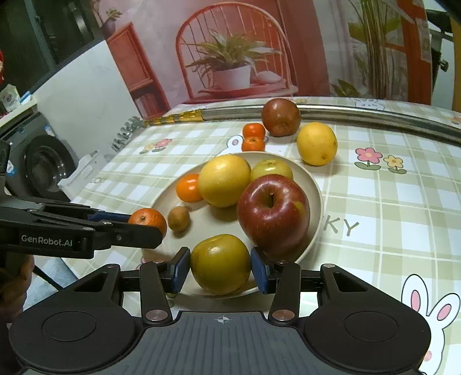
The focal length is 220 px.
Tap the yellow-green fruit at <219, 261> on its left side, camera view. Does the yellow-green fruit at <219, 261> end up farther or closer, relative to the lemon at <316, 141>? closer
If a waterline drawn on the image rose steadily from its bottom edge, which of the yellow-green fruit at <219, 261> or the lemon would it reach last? the lemon
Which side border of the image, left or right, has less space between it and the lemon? right
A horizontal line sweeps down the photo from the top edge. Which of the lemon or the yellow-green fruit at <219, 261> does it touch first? the lemon
